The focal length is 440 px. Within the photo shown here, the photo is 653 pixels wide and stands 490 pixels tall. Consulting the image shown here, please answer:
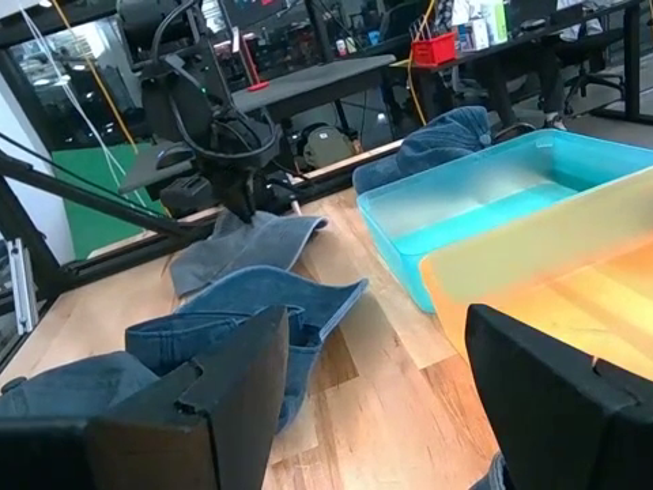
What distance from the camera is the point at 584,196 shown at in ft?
1.145

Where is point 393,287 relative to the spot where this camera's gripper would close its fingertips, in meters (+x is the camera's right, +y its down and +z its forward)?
(0.054, 0.025, 0.339)

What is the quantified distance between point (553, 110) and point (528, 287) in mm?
3316

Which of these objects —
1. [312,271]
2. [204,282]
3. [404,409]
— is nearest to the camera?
[404,409]

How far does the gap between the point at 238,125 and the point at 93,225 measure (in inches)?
124.69

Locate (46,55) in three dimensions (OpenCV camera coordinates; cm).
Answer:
(-216.0, -146.8, 346.7)

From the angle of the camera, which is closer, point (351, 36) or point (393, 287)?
point (393, 287)

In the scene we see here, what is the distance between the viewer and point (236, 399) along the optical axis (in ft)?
0.223

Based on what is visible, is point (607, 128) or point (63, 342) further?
point (607, 128)

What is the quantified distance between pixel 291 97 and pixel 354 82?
171 millimetres

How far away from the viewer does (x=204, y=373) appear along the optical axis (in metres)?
0.070

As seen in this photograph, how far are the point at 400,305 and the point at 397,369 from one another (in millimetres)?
85

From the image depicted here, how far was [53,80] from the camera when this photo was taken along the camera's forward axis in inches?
138.73

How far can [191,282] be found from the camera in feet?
1.976

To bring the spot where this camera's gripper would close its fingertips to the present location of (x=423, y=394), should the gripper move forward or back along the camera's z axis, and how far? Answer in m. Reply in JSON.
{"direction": "forward", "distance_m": 0.204}

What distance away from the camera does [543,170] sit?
53.5 centimetres

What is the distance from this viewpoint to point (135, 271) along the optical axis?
2.394ft

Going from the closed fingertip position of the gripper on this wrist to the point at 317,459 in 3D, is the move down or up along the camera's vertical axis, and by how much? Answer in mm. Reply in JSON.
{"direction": "down", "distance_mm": 124}

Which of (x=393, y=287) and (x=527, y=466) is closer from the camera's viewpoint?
(x=527, y=466)

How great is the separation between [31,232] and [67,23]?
3580 mm

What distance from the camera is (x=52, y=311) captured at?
2.272 ft

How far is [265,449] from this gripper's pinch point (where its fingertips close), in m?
0.041

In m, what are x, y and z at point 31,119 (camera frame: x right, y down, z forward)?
(-2.327, -0.995, 3.549)

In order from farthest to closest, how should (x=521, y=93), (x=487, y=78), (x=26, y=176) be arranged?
1. (x=521, y=93)
2. (x=487, y=78)
3. (x=26, y=176)

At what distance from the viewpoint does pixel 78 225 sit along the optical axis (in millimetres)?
3335

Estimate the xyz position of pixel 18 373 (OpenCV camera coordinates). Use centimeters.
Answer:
(-37.1, 15.5, 54.1)

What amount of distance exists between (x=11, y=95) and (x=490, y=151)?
3969 mm
